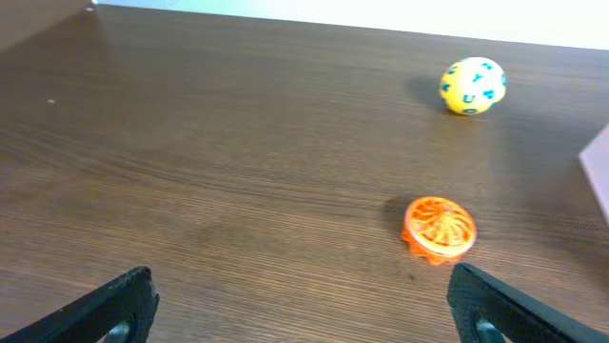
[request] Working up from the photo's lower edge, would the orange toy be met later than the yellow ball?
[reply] No.
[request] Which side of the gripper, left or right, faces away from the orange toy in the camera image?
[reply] Left.
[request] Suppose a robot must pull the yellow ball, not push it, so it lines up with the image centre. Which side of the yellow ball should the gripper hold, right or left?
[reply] Left.
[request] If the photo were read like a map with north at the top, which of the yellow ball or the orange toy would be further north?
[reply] The yellow ball.
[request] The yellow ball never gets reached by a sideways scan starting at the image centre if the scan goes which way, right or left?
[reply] Left.
